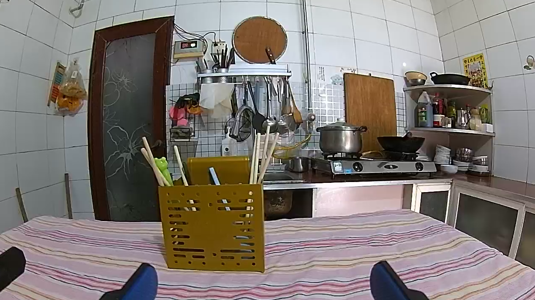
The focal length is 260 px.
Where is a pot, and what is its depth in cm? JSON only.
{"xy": [340, 137], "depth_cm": 132.6}
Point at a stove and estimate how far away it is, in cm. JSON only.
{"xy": [335, 166], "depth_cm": 124.5}
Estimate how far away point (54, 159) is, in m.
1.417
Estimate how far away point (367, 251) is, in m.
0.404
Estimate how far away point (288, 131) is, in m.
1.637
